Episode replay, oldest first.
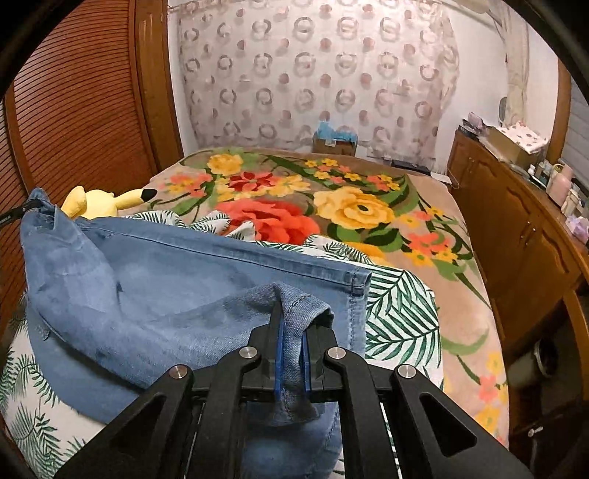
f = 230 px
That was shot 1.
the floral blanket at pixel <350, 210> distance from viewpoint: 77.7 centimetres.
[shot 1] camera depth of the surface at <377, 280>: 24.5 centimetres.
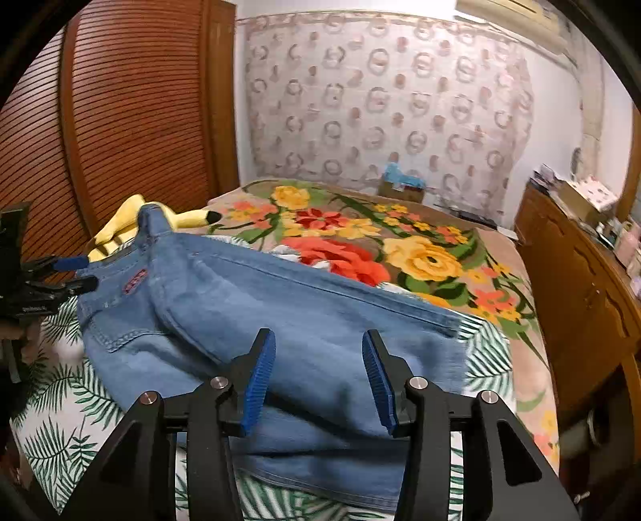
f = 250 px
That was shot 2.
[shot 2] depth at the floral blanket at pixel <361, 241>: 87.1 centimetres.
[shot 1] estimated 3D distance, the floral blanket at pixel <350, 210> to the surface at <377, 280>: 57.7 centimetres.
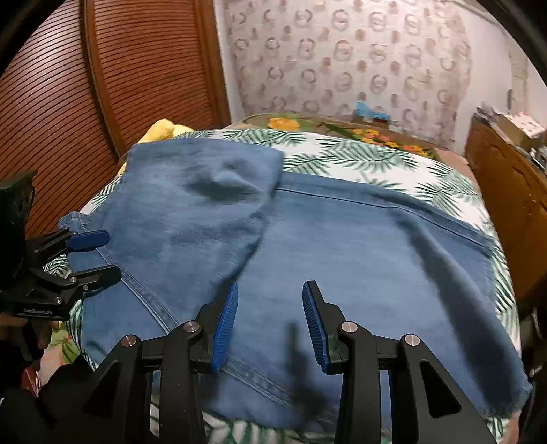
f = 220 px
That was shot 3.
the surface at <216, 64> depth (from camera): 110.8 centimetres.
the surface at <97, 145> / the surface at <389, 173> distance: 97.8 centimetres.
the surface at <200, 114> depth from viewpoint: 111.3 centimetres.
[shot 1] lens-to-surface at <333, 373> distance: 7.4 centimetres.
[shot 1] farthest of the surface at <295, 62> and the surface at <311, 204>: The surface at <295, 62>.
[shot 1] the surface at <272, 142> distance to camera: 179.0 centimetres.
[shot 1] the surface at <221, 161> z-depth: 106.9 centimetres.
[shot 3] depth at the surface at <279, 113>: 196.5 centimetres.
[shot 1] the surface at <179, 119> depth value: 168.3 centimetres.
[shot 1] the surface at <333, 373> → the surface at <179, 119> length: 229.4 centimetres.
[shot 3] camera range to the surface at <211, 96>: 114.9 centimetres.
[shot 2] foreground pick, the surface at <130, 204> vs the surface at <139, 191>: The surface at <130, 204>.
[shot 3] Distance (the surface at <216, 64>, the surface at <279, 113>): 95.3 centimetres.
